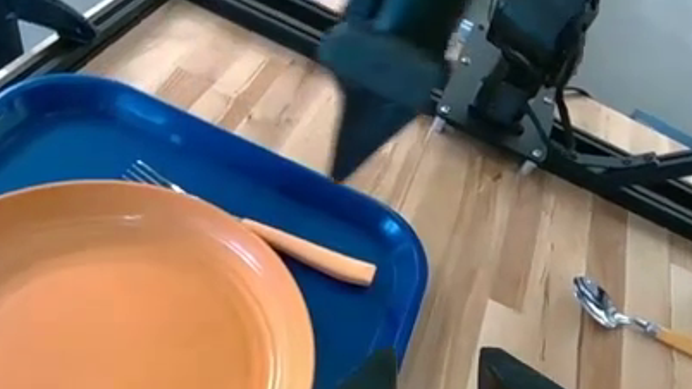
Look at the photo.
**Question:** Once the image is turned upside down by a half-turn rotation, is the fork at (333, 264) on the left or right of the tan-handled silver spoon at (593, 298)?
**Answer:** right

**Question:** After a horizontal flip of this photo, the fork at (333, 264) would be on which side of the gripper: left or right?
**Answer:** right

